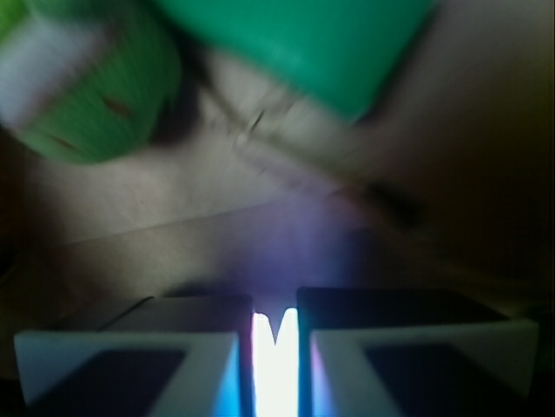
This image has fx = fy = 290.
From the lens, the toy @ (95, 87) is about 46 millimeters away.
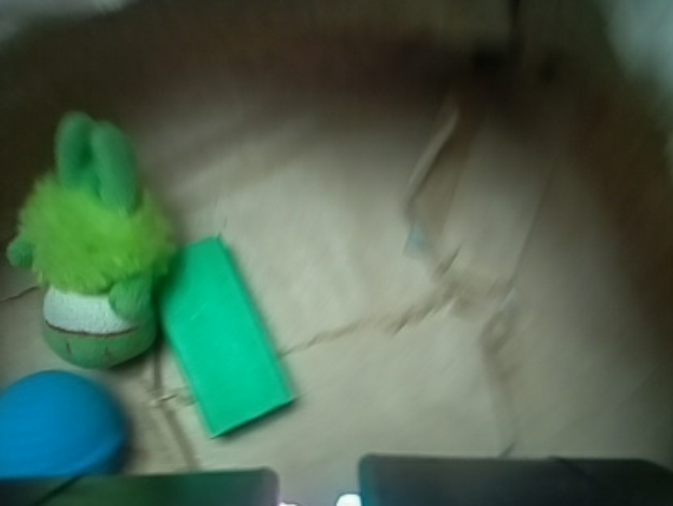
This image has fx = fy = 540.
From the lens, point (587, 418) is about 171 millimeters away.
